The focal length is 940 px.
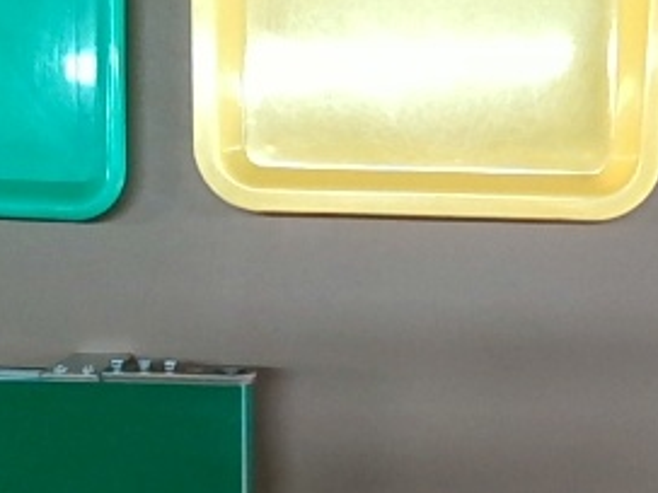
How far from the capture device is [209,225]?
0.571 meters

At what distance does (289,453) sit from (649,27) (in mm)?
327

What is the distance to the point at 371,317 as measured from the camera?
566mm

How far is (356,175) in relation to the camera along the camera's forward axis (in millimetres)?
558

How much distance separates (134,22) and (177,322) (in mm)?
176

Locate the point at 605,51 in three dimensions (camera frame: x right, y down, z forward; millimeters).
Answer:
(161, -112, 541)

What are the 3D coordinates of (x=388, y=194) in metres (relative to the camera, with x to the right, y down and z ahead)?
(0.035, -0.029, 0.539)

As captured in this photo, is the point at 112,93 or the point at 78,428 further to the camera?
the point at 112,93

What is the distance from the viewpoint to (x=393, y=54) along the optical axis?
0.554m

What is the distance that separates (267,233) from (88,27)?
15.5 cm

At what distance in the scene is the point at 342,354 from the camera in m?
0.569

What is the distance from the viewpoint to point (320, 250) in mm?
566

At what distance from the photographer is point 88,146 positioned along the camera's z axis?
0.573 metres

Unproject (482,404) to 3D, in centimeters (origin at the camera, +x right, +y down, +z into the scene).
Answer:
(9.4, 9.7, 56.3)

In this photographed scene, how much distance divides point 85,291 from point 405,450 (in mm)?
216

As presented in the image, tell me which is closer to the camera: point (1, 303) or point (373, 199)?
point (373, 199)

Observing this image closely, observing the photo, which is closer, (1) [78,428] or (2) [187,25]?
(1) [78,428]

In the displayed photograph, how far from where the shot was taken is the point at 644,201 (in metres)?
0.545

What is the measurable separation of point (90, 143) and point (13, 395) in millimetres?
153

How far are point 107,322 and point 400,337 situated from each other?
17.8 cm

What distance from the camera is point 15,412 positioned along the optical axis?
0.519 metres
